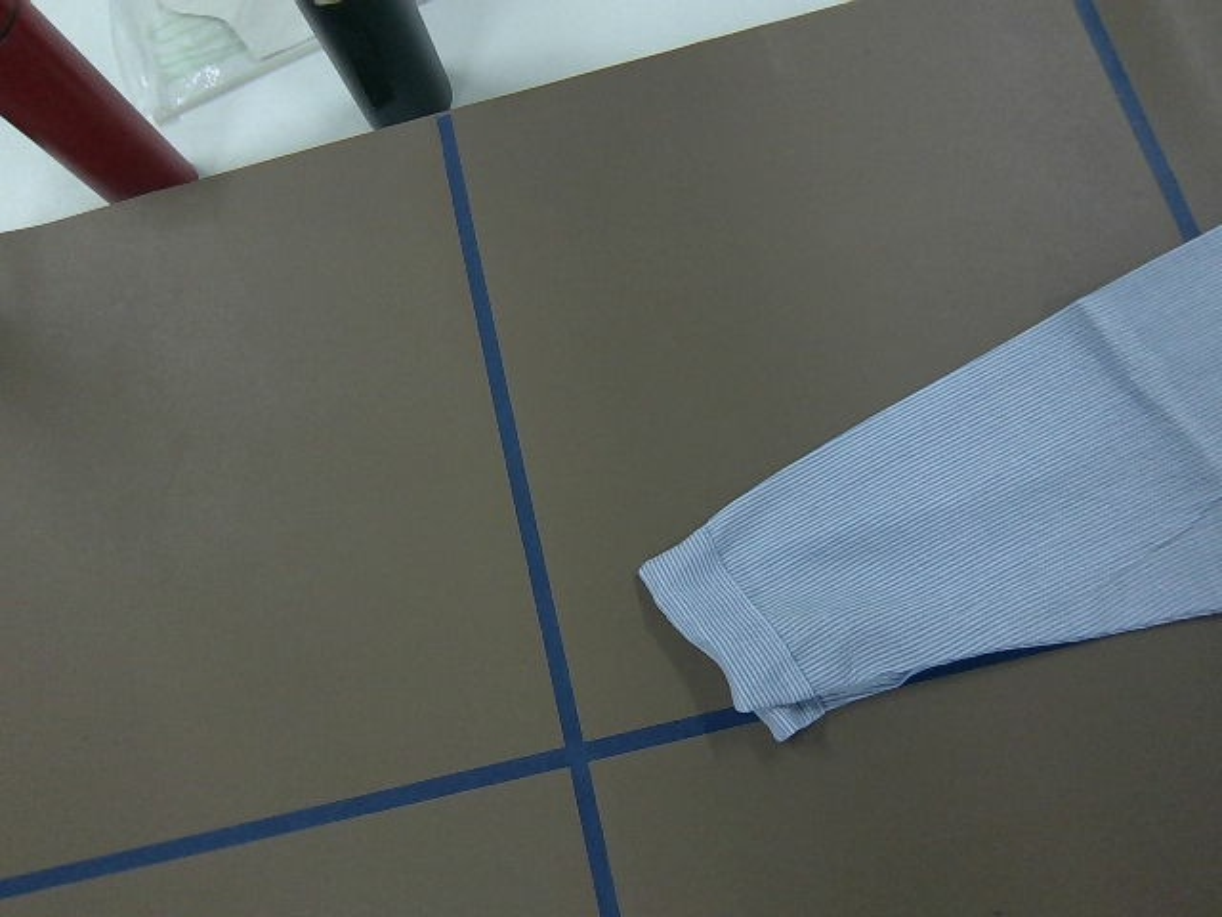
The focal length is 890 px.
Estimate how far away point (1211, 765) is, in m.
0.431
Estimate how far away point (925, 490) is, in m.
0.477
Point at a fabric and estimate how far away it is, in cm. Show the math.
Pixel: (1033, 501)
Endpoints: (923, 389), (1064, 643)
Apparent size = sqrt((1064 - 923)**2 + (643 - 389)**2) = 291 px
Actual size ~ 15.0 cm
Distance = focal length * actual size / apparent size = 890 * 15.0 / 291 = 45.9 cm
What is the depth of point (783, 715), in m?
0.444
